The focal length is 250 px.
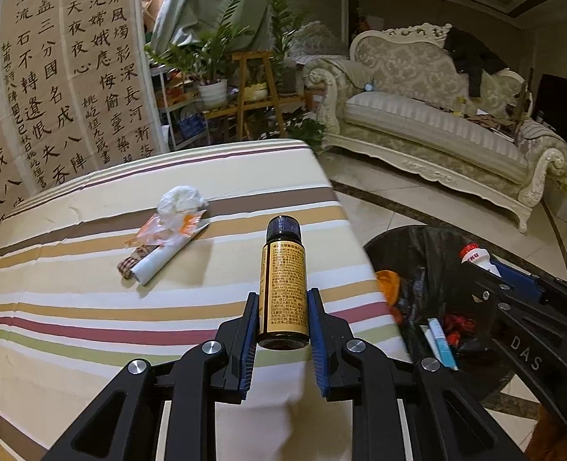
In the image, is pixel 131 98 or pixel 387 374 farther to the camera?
pixel 131 98

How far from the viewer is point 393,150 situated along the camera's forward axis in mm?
1383

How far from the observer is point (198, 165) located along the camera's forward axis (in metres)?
0.348

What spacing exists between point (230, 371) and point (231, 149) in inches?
14.45

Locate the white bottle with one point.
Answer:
[476, 258]

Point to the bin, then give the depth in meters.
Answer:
(433, 290), 0.311 meters

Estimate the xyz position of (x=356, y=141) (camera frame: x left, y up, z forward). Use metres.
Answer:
(-0.474, 0.578, 1.487)

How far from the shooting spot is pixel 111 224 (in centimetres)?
25.5

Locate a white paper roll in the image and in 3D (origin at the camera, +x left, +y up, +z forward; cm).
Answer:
[157, 261], at (11.1, -2.7, 19.6)

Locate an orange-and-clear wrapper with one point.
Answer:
(166, 230)

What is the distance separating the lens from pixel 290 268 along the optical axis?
115 millimetres

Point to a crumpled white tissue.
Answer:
(183,199)

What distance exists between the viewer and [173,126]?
123.8 cm

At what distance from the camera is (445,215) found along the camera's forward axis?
1.199 meters

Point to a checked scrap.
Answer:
(132,264)

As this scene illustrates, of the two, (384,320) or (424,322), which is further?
(424,322)

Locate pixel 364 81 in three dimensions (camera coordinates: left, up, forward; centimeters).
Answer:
(-59.8, 110.2, 153.0)

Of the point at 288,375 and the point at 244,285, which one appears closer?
the point at 288,375

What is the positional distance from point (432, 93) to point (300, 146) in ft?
5.820

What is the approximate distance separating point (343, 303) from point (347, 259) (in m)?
0.044

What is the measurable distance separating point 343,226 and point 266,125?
126.6cm

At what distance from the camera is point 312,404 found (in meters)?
0.120

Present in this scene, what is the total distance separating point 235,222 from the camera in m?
0.247
